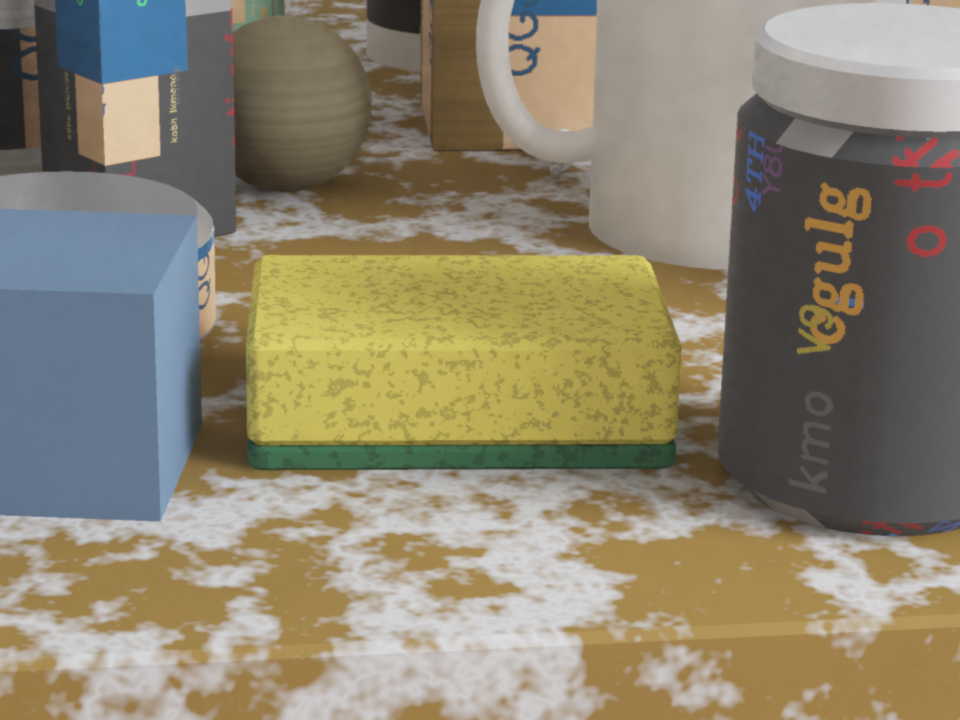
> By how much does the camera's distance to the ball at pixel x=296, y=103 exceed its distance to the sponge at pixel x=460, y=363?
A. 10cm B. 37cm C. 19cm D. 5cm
C.
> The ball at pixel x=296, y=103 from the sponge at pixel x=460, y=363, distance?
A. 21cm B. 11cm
A.
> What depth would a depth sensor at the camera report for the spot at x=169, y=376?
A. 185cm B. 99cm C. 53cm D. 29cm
C.
